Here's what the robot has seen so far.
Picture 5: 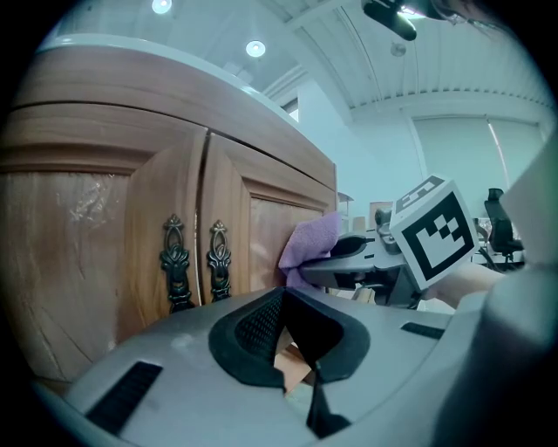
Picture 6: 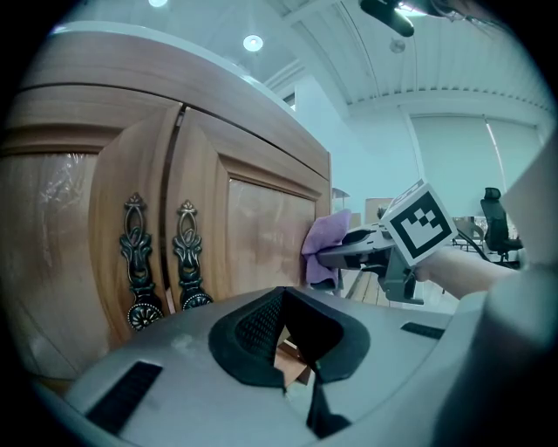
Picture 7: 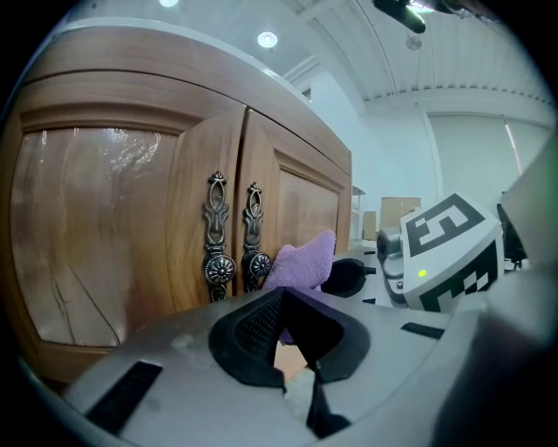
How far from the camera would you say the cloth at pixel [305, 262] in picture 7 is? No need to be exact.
The camera is 12 cm from the cloth at pixel [305, 262] in picture 7.
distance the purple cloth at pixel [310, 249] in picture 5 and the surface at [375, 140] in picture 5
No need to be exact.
It comes to 268 cm.
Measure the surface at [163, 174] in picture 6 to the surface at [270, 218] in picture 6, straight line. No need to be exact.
Just about 11 cm.
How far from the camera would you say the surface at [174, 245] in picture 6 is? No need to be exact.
It's 8 cm away.
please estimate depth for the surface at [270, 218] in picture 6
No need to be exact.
Around 16 cm.
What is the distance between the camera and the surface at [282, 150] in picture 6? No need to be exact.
The depth is 16 cm.
